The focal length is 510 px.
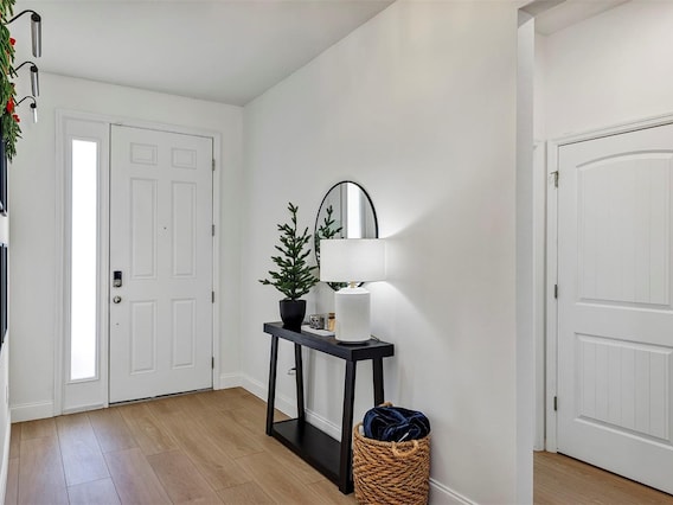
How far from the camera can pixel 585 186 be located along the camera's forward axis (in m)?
3.03

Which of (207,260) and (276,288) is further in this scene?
(207,260)

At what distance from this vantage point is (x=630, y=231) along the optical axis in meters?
2.82

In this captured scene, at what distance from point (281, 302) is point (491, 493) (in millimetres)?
1733

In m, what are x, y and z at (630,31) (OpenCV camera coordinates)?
(1.63, -1.23, 2.81)

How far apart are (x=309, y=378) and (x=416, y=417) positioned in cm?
133

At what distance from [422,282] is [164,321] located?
263 cm

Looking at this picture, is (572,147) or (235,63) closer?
(572,147)

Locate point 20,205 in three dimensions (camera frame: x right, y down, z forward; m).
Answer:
(-2.32, -0.34, 3.74)

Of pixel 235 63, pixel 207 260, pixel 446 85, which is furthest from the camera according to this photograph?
pixel 207 260

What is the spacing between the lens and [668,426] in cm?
266

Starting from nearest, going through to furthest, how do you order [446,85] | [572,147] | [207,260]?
[446,85] < [572,147] < [207,260]

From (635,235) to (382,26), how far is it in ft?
6.02

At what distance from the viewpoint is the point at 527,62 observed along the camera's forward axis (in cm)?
215

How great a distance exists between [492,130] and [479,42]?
426 millimetres

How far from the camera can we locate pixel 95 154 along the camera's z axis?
4.05 m

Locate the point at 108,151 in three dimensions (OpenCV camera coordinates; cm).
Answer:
(-183, -81, 408)

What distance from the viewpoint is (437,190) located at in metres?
2.49

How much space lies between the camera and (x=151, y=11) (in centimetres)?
285

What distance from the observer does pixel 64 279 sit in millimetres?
3897

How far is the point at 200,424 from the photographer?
3.66 metres

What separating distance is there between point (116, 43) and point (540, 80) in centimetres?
273

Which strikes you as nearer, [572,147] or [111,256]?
[572,147]
